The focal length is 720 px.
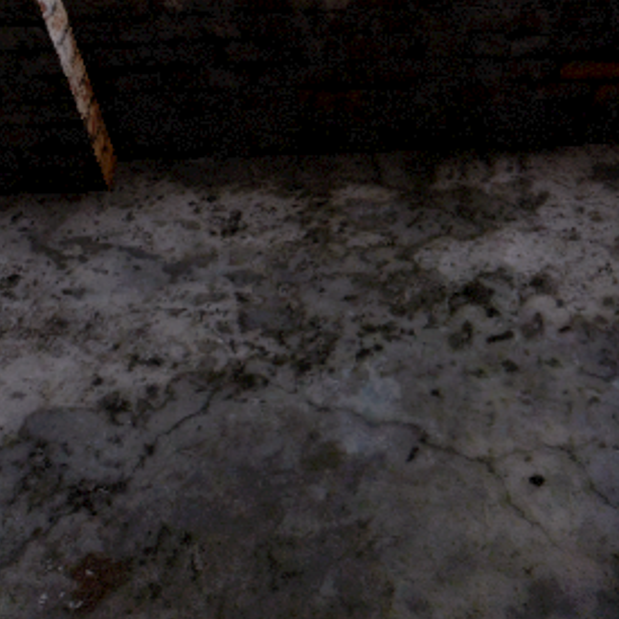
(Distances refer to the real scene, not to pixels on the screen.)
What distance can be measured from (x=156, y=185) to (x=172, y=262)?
0.47 meters

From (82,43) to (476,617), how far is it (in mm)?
2432

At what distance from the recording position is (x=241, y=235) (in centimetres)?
287

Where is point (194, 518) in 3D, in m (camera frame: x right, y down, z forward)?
(-0.33, 0.61, 2.06)

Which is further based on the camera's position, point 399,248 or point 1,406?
point 399,248

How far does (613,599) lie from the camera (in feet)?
5.88

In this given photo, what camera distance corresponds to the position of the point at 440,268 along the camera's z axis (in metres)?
2.66

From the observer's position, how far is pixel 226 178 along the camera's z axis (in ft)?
10.2

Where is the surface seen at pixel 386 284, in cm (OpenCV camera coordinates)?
(29, -8, 263)

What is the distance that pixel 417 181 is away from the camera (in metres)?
3.01

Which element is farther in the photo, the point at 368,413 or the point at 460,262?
the point at 460,262

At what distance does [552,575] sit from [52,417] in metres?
1.60

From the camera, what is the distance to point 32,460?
7.37 ft

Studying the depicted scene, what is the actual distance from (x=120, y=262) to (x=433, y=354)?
4.08 ft

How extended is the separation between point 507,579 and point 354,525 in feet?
1.47

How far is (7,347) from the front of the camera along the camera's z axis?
257 cm

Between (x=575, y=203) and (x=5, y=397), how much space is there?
7.26ft

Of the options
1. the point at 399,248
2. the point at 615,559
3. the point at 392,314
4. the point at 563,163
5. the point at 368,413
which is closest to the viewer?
the point at 615,559

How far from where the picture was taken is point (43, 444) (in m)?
2.28

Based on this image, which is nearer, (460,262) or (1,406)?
(1,406)

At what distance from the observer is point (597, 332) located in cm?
241

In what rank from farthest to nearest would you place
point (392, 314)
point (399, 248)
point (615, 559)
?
1. point (399, 248)
2. point (392, 314)
3. point (615, 559)

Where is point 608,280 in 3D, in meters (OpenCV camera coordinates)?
(1.09, -0.10, 2.56)
